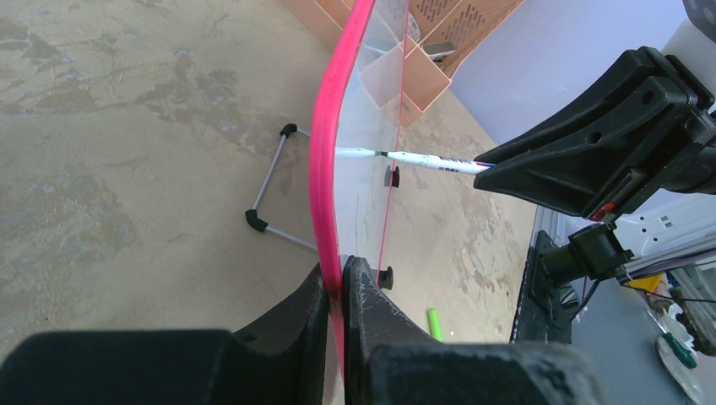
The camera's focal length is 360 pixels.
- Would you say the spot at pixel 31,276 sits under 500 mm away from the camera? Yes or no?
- Yes
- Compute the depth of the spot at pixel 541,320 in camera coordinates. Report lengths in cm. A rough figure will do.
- 59 cm
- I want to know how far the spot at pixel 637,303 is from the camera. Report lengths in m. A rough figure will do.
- 0.90 m
